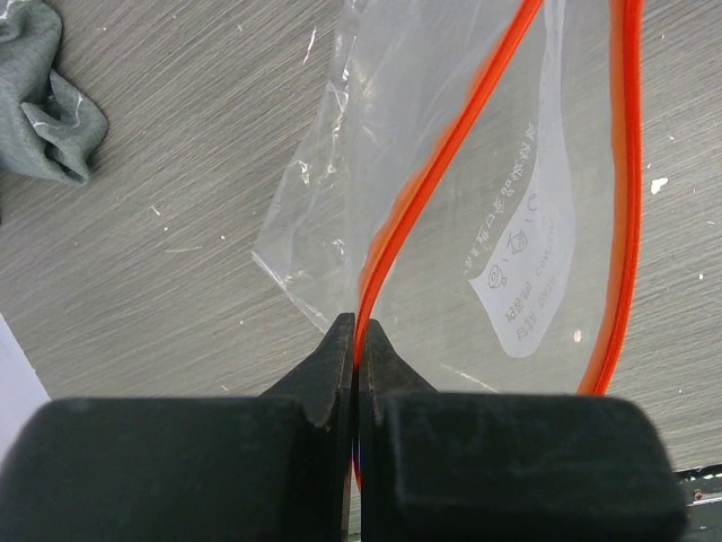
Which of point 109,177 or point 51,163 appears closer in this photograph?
point 51,163

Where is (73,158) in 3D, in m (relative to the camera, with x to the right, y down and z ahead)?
(-0.229, -0.091, 0.349)

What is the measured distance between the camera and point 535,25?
10.34 inches

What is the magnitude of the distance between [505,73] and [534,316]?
160 mm

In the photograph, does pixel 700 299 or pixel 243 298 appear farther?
pixel 243 298

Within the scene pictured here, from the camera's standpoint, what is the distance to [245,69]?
32.0cm

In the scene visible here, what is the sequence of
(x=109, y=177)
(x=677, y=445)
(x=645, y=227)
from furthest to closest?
1. (x=109, y=177)
2. (x=677, y=445)
3. (x=645, y=227)

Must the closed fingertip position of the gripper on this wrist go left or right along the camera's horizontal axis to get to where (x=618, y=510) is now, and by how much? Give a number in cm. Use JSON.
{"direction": "right", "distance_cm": 2.0}

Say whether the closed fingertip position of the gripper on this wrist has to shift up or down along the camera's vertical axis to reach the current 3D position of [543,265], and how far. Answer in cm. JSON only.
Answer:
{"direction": "up", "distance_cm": 2.2}

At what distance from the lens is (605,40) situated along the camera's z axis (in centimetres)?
25.3

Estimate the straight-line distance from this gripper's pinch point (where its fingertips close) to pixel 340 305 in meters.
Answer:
0.194

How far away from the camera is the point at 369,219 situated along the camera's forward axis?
320mm

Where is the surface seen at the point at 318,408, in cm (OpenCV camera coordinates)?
(-0.7, 2.3, 7.4)

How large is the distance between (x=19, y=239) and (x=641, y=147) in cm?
52.9

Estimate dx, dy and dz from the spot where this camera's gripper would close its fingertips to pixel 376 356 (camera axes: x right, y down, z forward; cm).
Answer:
(0.6, 0.3, -4.5)

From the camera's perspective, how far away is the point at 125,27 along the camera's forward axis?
1.112 ft

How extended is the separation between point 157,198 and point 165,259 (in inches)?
2.06

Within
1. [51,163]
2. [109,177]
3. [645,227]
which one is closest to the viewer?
[645,227]

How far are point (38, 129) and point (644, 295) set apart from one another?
1.470 ft

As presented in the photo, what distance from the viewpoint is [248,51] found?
1.035 ft

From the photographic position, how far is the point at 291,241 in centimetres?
34.2

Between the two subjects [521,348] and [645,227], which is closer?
[645,227]

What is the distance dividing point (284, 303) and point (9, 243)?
0.985ft

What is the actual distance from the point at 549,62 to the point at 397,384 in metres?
0.255

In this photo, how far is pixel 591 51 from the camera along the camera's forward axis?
10.10 inches

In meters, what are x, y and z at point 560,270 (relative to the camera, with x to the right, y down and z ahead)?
(0.132, -0.002, 0.292)

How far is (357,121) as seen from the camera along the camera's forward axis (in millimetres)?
305
